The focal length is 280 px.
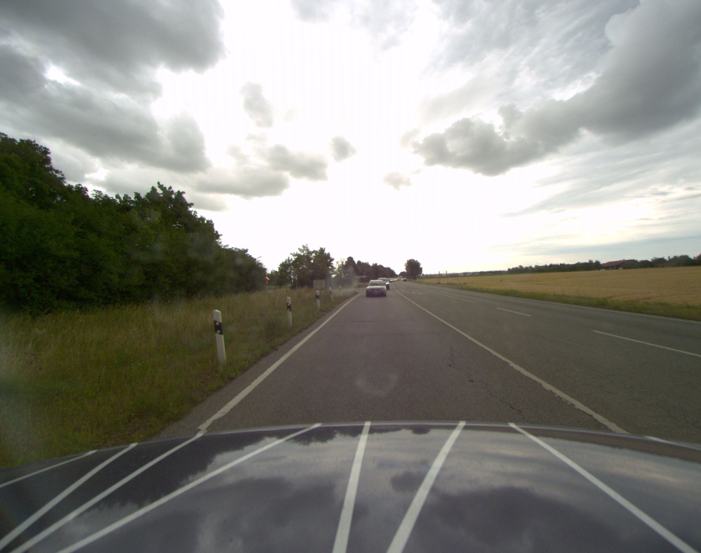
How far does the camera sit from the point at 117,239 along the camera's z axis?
57.0 feet

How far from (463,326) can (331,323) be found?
4.86 meters

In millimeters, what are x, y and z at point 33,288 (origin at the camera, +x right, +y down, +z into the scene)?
(-11552, 456, 11131)

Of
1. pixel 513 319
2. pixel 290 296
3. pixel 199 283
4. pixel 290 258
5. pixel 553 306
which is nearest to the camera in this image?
pixel 513 319

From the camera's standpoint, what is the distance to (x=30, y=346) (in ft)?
23.1

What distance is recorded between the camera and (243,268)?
93.4 ft

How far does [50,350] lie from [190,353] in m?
2.49

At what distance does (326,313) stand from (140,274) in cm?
1106

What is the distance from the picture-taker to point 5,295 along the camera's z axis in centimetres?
1149

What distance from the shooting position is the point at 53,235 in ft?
38.6

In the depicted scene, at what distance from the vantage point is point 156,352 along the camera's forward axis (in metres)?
7.31

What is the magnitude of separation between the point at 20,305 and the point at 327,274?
5721 cm

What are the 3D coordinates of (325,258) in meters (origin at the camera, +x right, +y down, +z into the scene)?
(-4.99, -3.74, 60.47)

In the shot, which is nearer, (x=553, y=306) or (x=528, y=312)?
(x=528, y=312)

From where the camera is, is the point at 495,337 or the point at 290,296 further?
the point at 290,296

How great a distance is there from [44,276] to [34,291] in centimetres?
113

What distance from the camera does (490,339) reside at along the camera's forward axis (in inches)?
279

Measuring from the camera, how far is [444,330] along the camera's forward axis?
8.35m

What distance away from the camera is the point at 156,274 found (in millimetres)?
17958

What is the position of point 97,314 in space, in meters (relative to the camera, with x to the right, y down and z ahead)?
(-11.04, 1.70, 13.12)

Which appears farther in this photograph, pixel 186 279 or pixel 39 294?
pixel 186 279

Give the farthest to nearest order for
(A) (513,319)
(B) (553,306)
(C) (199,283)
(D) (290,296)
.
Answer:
(D) (290,296) → (C) (199,283) → (B) (553,306) → (A) (513,319)

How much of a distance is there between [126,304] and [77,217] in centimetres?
485
